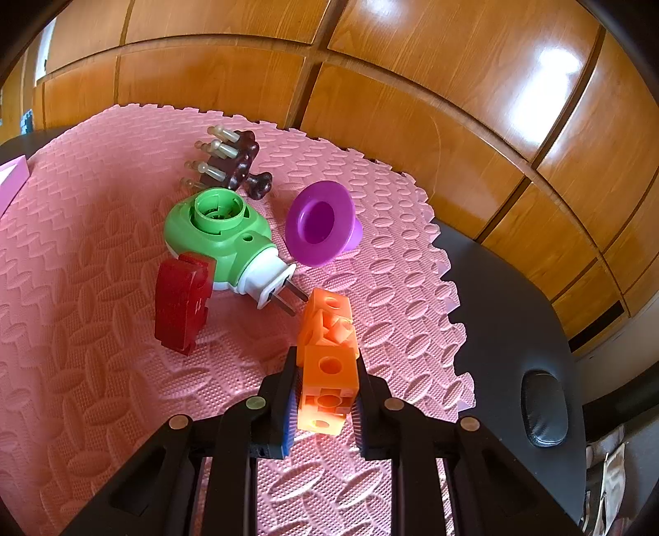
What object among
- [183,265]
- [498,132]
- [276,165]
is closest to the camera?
[183,265]

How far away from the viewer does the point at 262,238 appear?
126 millimetres

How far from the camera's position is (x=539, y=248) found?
1.293 ft

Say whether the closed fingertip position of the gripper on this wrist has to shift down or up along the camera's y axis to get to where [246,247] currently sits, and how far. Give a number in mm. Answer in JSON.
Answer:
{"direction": "up", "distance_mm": 56}

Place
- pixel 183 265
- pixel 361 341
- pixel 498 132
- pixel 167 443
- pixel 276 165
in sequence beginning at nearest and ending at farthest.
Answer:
pixel 167 443
pixel 183 265
pixel 361 341
pixel 276 165
pixel 498 132

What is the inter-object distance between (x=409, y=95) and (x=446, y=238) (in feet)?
0.697

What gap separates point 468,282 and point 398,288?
4.93 inches

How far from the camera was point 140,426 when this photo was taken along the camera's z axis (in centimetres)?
8.0

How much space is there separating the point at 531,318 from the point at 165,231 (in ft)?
1.538

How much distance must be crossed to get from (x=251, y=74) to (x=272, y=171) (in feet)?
0.671

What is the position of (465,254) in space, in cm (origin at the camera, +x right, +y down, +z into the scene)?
(19.4, -4.6, 30.7)

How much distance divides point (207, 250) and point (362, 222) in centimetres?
15.2

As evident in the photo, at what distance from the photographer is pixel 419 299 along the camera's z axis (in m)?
0.192

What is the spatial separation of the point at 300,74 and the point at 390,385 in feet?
1.258

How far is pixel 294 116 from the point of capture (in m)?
0.316

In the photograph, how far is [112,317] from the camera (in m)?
0.103

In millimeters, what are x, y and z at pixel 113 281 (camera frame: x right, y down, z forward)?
(-127, -4, 114)

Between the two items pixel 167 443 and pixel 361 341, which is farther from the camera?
pixel 361 341

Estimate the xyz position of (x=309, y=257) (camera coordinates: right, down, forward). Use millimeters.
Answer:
(-9, -19, 160)

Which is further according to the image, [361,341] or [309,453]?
[361,341]

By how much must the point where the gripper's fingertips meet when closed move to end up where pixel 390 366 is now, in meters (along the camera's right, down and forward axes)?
(0.040, 0.012, 0.018)

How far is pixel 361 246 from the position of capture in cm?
20.5

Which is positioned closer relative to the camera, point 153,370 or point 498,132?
point 153,370

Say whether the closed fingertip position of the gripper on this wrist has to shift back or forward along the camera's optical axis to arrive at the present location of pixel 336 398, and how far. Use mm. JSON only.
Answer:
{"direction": "back", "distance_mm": 38}

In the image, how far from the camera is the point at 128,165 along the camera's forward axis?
0.568 ft

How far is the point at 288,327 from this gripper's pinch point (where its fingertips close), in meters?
0.028

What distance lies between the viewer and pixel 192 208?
4.65 inches
